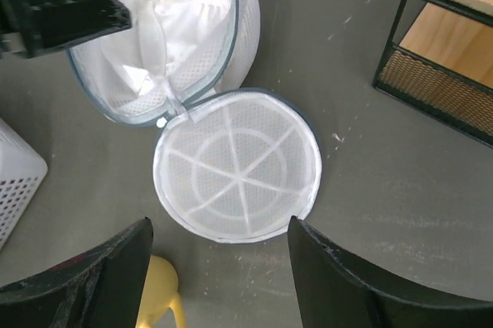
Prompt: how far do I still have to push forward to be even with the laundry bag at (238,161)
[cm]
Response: Something like 13 cm.

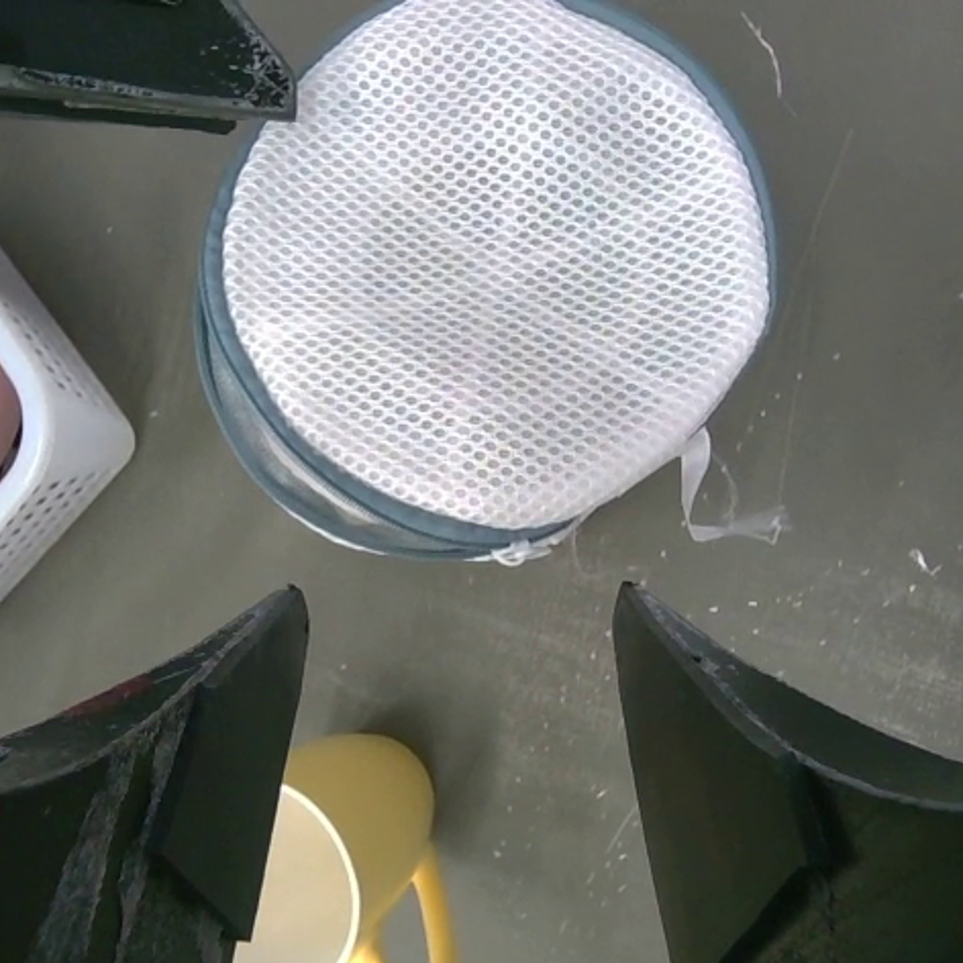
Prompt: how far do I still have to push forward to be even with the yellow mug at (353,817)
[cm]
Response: Something like 2 cm.

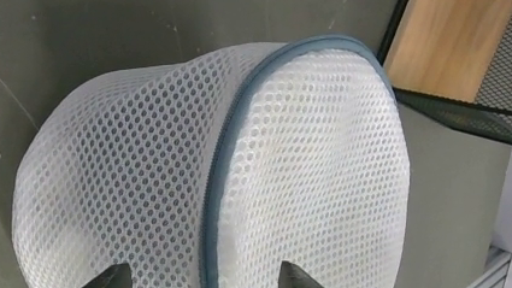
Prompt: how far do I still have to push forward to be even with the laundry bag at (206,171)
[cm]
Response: Something like 3 cm.

